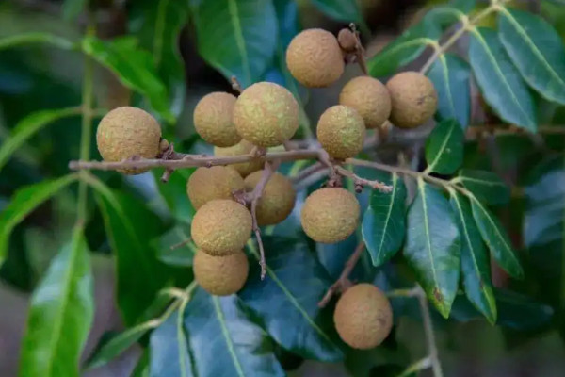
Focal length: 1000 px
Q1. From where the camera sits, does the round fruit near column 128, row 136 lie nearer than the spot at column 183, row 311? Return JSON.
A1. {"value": true}

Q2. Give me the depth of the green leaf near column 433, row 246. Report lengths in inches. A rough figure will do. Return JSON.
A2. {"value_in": 16}

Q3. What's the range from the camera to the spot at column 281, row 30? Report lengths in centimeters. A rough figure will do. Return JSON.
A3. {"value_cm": 53}

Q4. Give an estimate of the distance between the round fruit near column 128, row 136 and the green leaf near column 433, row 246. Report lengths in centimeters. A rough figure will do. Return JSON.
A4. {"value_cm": 13}

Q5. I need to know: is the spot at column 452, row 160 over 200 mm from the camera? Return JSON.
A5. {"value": true}

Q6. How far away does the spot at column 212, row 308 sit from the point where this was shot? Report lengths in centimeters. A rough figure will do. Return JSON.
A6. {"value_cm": 45}

